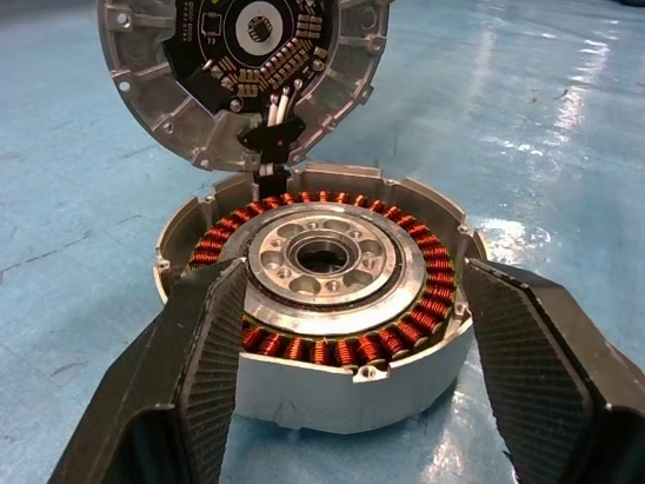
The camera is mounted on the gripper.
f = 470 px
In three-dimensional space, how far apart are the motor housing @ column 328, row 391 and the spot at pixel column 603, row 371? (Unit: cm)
approximately 5.6 centimeters
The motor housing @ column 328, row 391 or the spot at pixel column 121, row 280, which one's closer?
the motor housing @ column 328, row 391
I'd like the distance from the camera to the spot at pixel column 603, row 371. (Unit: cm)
approximately 6.3 centimeters
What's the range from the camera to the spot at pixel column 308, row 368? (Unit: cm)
approximately 9.7 centimeters
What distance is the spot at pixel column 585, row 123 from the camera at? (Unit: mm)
approximately 290 millimeters
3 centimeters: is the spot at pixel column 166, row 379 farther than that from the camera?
yes
